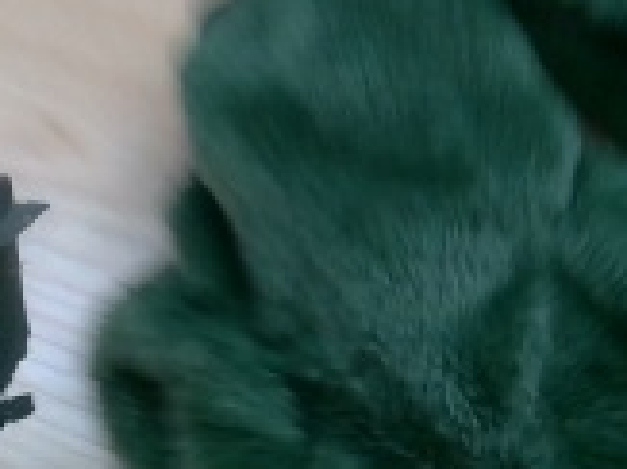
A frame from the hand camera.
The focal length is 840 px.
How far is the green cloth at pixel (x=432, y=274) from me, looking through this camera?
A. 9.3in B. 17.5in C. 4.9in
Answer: C.
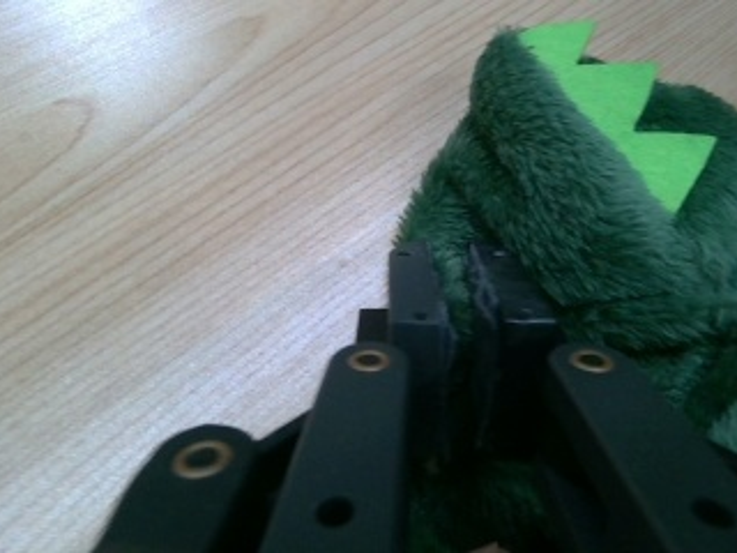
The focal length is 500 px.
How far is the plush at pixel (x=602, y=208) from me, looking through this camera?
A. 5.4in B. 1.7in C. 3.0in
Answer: C.
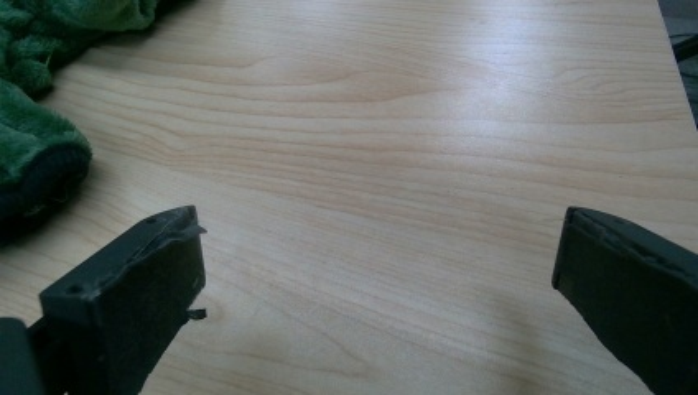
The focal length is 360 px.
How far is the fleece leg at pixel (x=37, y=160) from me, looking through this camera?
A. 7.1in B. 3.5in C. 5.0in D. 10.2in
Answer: C.
